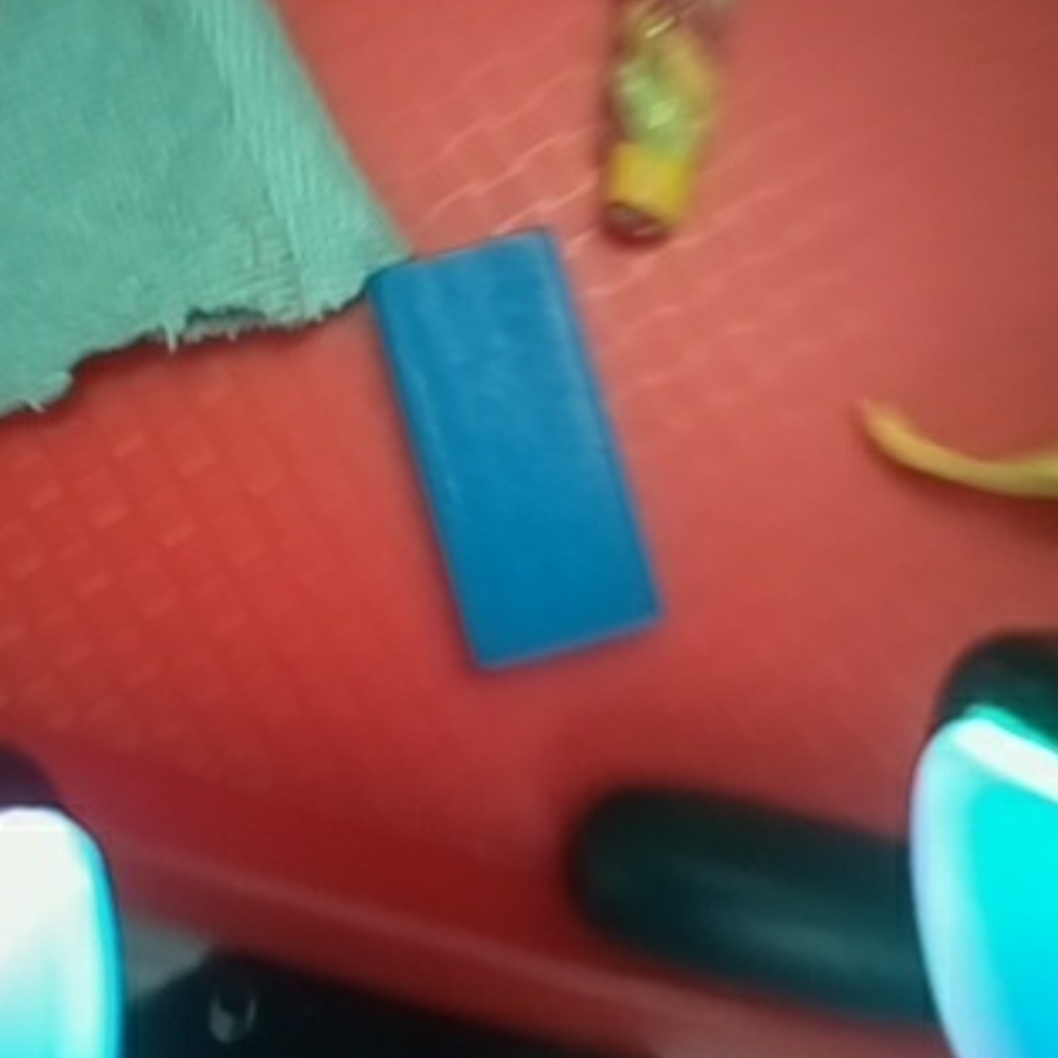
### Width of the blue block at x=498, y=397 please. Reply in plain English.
In reality, the blue block at x=498, y=397 is 1.1 inches wide.

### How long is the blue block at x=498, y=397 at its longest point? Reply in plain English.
Physically, the blue block at x=498, y=397 is about 2.4 inches in length.

